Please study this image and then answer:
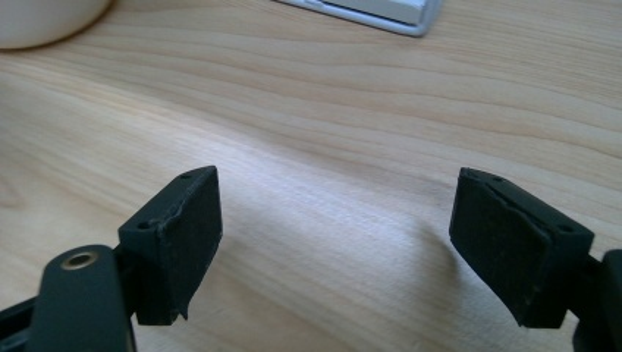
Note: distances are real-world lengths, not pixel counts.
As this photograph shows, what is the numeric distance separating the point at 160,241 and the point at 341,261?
0.198ft

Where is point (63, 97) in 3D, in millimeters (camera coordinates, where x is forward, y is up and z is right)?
(143, 36, -111)

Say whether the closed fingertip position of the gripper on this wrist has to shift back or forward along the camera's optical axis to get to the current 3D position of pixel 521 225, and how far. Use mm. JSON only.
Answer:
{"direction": "back", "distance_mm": 44}

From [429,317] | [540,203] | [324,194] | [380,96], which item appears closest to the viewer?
[540,203]

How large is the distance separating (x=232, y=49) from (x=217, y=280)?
0.364 ft

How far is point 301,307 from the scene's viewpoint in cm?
9.8

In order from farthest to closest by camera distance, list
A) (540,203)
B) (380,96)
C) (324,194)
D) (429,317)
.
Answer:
1. (380,96)
2. (324,194)
3. (429,317)
4. (540,203)

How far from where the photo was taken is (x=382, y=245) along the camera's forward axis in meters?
0.108

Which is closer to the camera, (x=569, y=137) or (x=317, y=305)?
(x=317, y=305)

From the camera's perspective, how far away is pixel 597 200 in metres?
0.115

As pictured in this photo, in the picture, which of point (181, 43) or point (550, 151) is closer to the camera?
point (550, 151)

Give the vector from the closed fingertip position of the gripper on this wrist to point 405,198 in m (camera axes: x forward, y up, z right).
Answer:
(0.004, 0.000, 0.026)

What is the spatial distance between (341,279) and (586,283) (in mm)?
61

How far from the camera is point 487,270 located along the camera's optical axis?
78mm

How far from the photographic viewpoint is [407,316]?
0.317 feet

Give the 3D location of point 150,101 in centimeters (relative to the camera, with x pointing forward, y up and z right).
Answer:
(14.1, 3.3, -7.1)

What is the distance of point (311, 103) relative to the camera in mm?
139

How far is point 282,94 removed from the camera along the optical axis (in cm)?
14.2

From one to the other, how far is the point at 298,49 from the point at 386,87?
48 millimetres

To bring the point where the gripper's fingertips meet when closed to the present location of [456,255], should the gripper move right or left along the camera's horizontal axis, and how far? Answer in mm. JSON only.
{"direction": "right", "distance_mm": 40}

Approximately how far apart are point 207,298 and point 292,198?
43 millimetres

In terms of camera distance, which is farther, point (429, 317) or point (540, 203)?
point (429, 317)

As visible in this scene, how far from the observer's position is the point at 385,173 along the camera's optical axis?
0.122 metres

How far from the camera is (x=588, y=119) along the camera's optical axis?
0.437ft

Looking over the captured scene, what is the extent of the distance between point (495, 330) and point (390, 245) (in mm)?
38

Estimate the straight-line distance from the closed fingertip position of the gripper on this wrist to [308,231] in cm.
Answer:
1.4

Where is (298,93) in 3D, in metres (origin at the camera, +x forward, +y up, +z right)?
(0.142, 0.037, -0.005)
